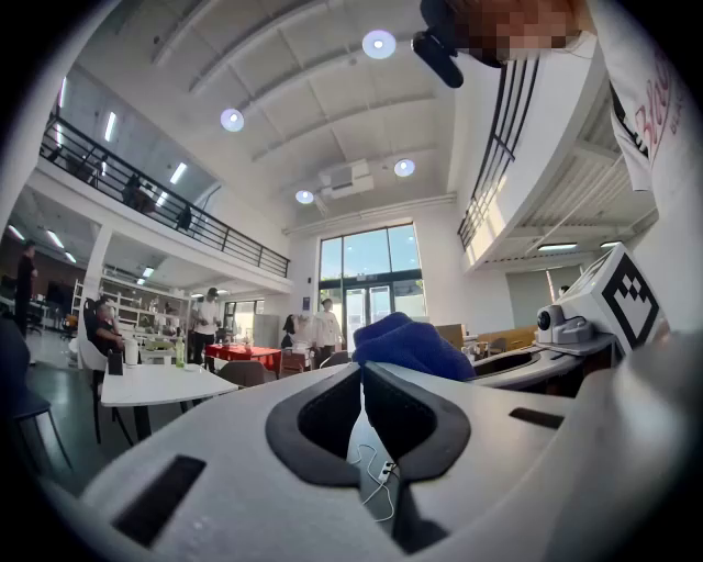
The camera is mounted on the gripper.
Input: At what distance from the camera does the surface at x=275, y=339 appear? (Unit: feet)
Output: roughly 17ft
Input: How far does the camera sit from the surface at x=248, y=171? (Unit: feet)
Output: roughly 14ft
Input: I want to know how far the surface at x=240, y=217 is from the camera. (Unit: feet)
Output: roughly 14ft
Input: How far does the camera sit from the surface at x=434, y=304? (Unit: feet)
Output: roughly 14ft
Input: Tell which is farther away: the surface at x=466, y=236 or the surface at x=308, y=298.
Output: the surface at x=308, y=298
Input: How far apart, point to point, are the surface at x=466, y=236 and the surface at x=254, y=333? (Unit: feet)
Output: roughly 24ft
